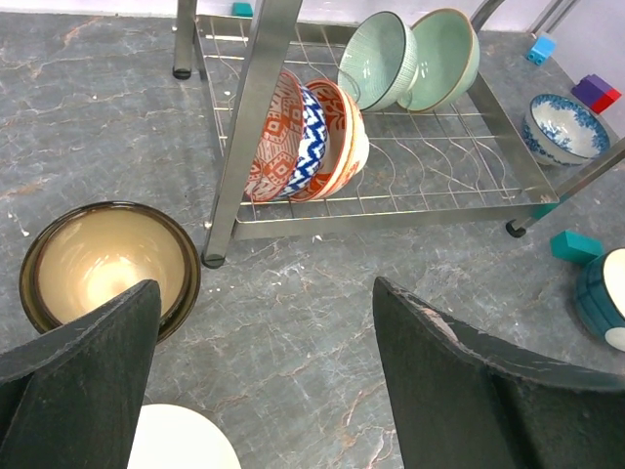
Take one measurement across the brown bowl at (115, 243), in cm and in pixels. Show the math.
Physical size: about 12.7 cm
Edges: (24, 262), (199, 276)
Size in pixels = sqrt((199 - 24)^2 + (276 - 262)^2) = 176 px
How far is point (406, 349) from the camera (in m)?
0.111
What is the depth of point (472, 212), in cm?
46.3
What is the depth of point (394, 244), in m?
0.473
